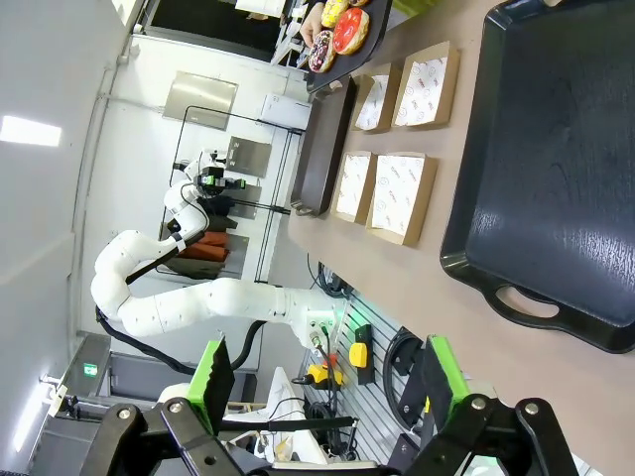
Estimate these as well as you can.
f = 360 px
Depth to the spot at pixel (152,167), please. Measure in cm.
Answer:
364.3 cm
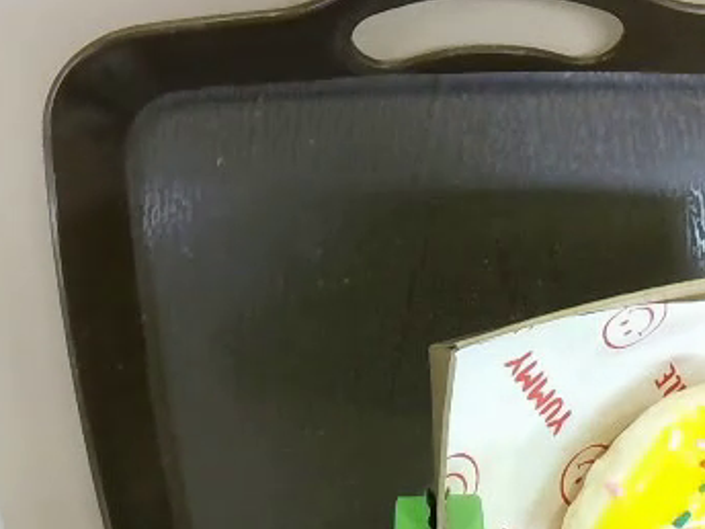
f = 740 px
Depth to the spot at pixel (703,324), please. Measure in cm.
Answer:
15.3 cm
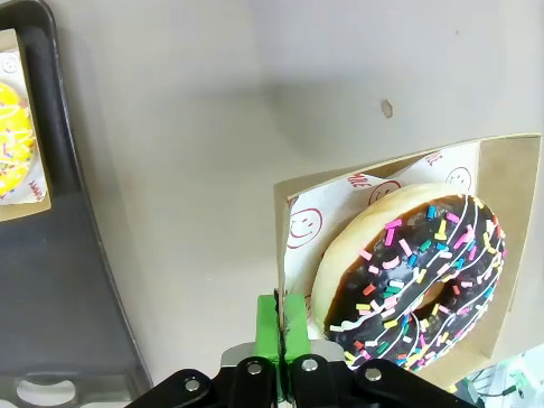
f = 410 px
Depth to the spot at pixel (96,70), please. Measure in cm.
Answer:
28.9 cm
